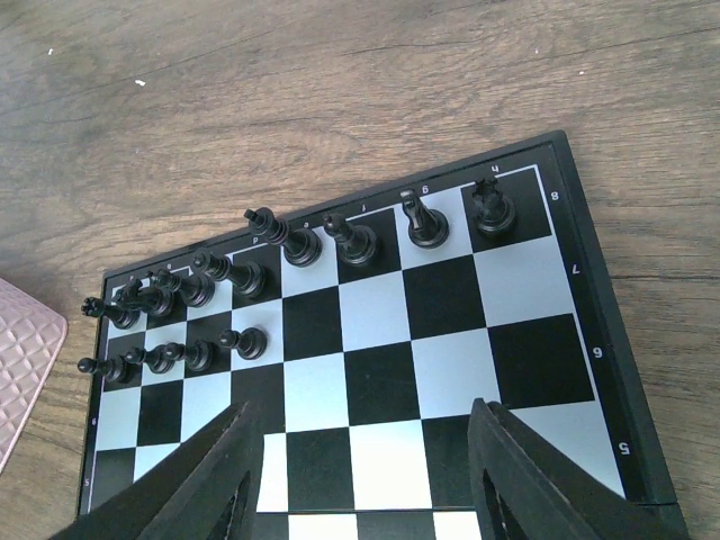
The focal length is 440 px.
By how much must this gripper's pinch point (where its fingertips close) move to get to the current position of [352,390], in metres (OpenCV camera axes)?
(-0.004, 0.018, 0.093)

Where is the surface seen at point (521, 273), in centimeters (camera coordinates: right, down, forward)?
(6.5, 0.2, 17.3)

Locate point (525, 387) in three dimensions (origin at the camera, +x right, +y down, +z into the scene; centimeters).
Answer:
(6.2, 4.3, 16.1)

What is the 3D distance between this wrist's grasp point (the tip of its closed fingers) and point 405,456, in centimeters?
8.7

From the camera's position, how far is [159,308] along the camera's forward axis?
0.800ft

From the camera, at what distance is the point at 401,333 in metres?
0.187

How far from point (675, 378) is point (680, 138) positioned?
0.319 feet

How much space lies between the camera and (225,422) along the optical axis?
0.267 feet

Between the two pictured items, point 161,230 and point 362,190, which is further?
point 161,230

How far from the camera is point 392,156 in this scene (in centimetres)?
23.6

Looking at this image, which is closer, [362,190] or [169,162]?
[362,190]

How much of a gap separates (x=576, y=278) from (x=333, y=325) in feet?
0.338

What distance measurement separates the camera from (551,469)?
0.064m

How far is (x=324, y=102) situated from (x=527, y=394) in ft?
0.662

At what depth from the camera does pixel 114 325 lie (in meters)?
0.258

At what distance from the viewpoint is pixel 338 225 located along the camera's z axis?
0.179 metres

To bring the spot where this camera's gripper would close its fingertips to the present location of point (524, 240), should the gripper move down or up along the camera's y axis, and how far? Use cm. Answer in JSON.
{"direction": "up", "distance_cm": 4.6}

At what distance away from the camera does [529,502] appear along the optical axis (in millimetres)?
67

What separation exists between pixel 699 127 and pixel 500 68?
93 mm

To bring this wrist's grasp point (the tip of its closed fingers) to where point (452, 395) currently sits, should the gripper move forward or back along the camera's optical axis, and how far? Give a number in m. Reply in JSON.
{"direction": "forward", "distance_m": 0.076}

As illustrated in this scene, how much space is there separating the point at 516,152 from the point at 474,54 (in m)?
0.079

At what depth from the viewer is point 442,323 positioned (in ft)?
0.594

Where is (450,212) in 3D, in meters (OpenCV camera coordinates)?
(0.041, -0.025, 0.194)

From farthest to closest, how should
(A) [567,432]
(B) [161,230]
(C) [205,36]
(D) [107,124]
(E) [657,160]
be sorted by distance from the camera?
(D) [107,124] → (C) [205,36] → (B) [161,230] → (E) [657,160] → (A) [567,432]

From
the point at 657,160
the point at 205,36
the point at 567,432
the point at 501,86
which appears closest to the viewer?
the point at 567,432

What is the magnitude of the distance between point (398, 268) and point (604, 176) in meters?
0.097

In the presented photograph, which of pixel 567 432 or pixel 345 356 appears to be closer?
pixel 567 432
